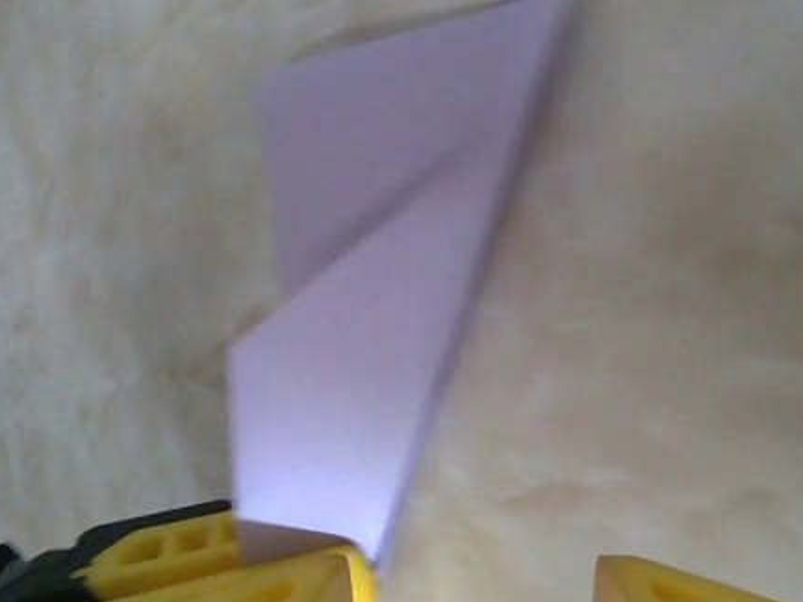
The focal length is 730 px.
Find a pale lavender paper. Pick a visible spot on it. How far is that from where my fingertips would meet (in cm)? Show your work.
Where the fingertips would meet: pixel (474, 592), depth: about 9.3 cm
Pale lavender paper: pixel (397, 134), depth: about 16.9 cm
Ahead = object depth - fingertip depth = 16.9 - 9.3 = 7.6 cm
Right of the fingertips: about -1.7 cm
Down from the fingertips: about -7.8 cm
Total distance = sqrt(ahead^2 + right^2 + down^2) = sqrt(7.6^2 + (-1.7)^2 + (-7.8)^2) = 11.0 cm
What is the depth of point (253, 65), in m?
0.209
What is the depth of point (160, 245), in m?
0.258
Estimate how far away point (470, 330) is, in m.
0.158
